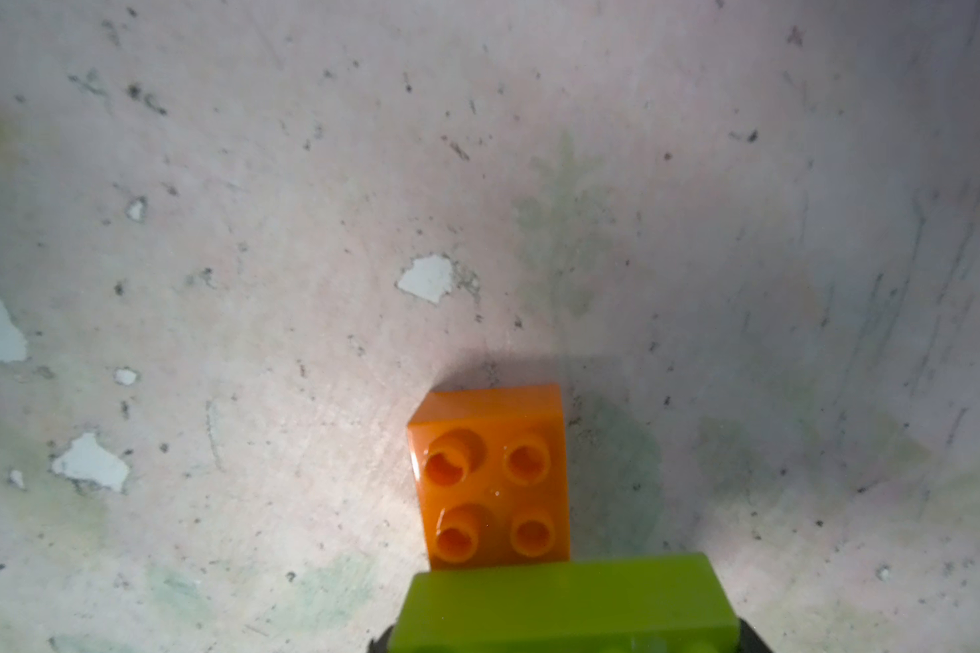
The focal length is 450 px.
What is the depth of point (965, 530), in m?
0.116
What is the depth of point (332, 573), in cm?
11.1
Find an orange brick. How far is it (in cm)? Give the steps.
Pixel: (489, 438)
Edge pixels: (416, 482), (566, 472)
Span in pixels = sqrt((566 - 416)^2 + (482 - 472)^2) = 150 px
Actual span ≈ 2.8 cm
Distance from the camera = focal length * actual span / span in pixels = 450 * 2.8 / 150 = 8.4 cm
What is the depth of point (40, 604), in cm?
11.0
